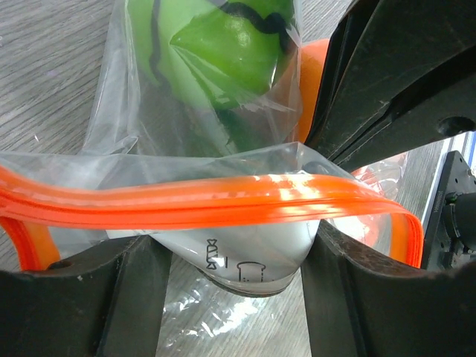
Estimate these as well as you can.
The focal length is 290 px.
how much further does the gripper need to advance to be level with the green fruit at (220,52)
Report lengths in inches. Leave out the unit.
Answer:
1.6
